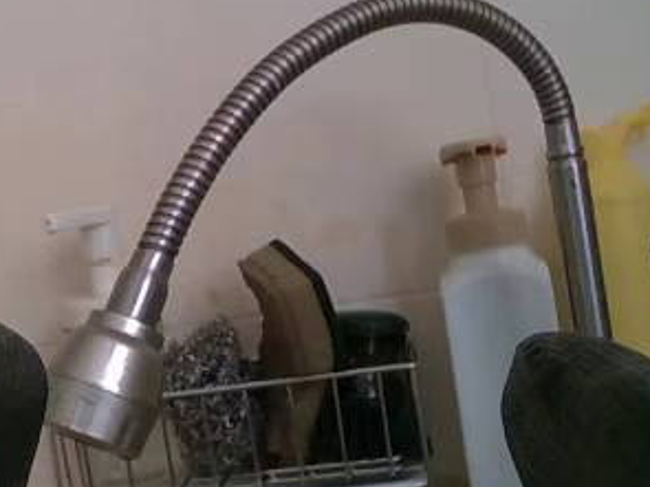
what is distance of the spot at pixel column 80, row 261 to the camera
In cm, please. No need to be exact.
52 centimetres.

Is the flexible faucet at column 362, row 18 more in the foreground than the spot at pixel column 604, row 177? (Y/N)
Y.

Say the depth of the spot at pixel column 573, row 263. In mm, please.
429 millimetres.

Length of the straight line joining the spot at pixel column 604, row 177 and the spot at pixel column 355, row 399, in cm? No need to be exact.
18 centimetres.

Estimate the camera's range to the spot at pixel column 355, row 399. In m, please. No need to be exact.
0.49 metres.

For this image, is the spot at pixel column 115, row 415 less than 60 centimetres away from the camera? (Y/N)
Y.

